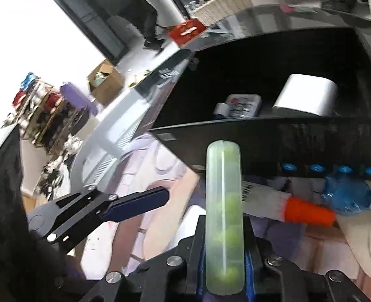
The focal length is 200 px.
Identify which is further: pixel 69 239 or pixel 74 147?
pixel 74 147

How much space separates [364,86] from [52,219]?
268 mm

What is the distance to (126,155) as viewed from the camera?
30.0 centimetres

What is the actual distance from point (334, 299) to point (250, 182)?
4.83 inches

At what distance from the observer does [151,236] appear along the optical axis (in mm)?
191

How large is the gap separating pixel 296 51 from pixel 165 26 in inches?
114.00

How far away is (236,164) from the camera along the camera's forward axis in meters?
0.105

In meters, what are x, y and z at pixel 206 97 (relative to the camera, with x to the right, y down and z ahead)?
(0.022, -0.059, 0.213)

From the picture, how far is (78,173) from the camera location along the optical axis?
0.451 meters

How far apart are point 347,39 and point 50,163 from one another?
255.3 cm

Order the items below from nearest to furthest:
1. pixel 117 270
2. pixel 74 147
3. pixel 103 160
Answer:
pixel 117 270, pixel 103 160, pixel 74 147

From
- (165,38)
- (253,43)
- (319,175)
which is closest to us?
(319,175)

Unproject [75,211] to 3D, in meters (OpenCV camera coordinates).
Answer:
(-0.095, 0.047, 0.146)

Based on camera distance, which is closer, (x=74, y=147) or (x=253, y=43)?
(x=253, y=43)

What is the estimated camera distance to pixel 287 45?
5.94 inches

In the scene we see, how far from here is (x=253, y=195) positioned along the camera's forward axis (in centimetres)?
13.5

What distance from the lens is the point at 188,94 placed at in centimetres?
19.4

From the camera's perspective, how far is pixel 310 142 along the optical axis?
3.75 inches

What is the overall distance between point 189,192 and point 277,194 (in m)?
0.090

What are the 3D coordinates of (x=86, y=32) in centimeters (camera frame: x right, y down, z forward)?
(-149.0, -170.8, 226.0)

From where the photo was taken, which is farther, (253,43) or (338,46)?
(253,43)

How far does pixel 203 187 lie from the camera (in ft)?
0.616

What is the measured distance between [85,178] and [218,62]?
0.392 m
